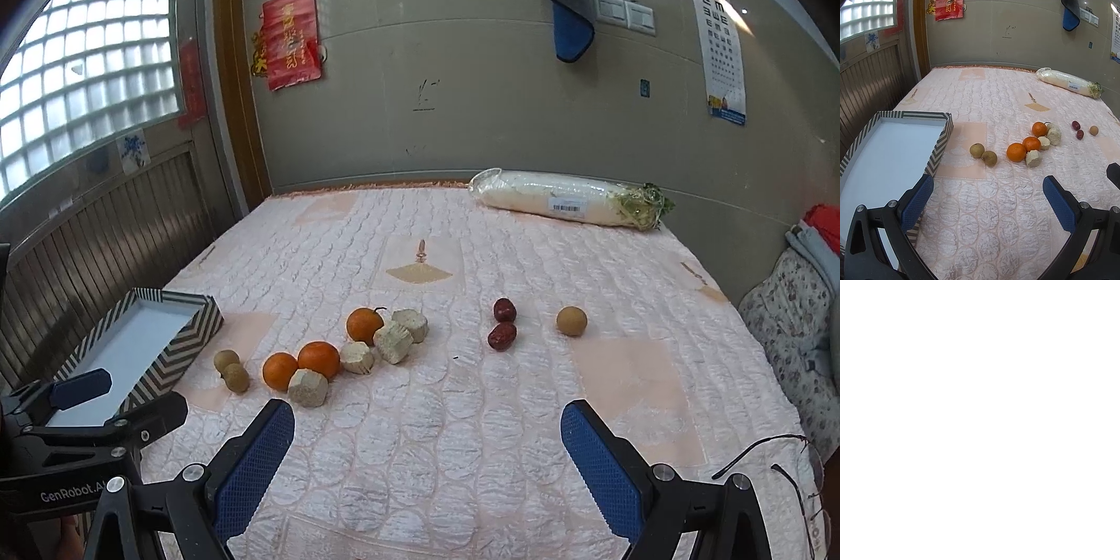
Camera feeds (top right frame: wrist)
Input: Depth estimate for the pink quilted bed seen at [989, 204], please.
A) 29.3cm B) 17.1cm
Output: B) 17.1cm
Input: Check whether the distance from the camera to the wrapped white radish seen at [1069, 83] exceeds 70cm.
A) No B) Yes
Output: A) No
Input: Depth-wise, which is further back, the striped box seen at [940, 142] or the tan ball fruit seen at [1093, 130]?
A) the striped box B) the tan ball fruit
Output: B) the tan ball fruit
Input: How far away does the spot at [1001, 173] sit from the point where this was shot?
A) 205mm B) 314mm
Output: A) 205mm
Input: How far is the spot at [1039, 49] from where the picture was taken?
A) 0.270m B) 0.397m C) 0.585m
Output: C) 0.585m
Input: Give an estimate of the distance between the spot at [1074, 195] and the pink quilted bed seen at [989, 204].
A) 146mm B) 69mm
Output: A) 146mm
